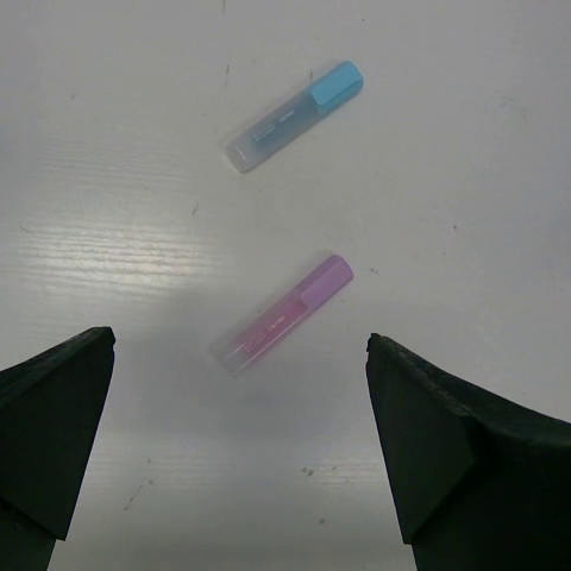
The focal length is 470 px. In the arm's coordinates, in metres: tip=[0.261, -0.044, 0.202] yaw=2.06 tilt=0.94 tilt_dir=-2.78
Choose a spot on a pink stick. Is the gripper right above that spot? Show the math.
Pink stick: at (280, 314)
Where the gripper would land: (200, 325)
Offset right in the picture ~ 0.057 m
Offset up in the picture ~ 0.008 m
Picture right, in the arm's axes = (cos(yaw), sin(yaw)) = (cos(2.06), sin(2.06)) = (-0.470, 0.883)
Picture up, in the arm's axes = (-sin(yaw), cos(yaw)) = (-0.883, -0.470)
Move = offset right * picture right + offset up * picture up = 0.057 * (-0.470, 0.883) + 0.008 * (-0.883, -0.470) = (-0.034, 0.047) m
Target = tip + move = (0.261, -0.044) + (-0.034, 0.047) = (0.227, 0.003) m
Distance to move = sqrt((-0.034)**2 + 0.047**2) = 0.058 m
Lined up (within 0.02 m)? 0.058 >= 0.02, so no
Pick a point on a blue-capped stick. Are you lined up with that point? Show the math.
Blue-capped stick: at (295, 118)
Where the gripper would land: (200, 325)
Offset right in the picture ~ 0.065 m
Offset up in the picture ~ 0.151 m
Picture right, in the arm's axes = (cos(yaw), sin(yaw)) = (cos(2.06), sin(2.06)) = (-0.470, 0.883)
Picture up, in the arm's axes = (-sin(yaw), cos(yaw)) = (-0.883, -0.470)
Move = offset right * picture right + offset up * picture up = 0.065 * (-0.470, 0.883) + 0.151 * (-0.883, -0.470) = (-0.164, -0.014) m
Target = tip + move = (0.261, -0.044) + (-0.164, -0.014) = (0.097, -0.058) m
Distance to move = sqrt((-0.164)**2 + (-0.014)**2) = 0.165 m
Lined up (within 0.02 m)? 0.165 >= 0.02, so no
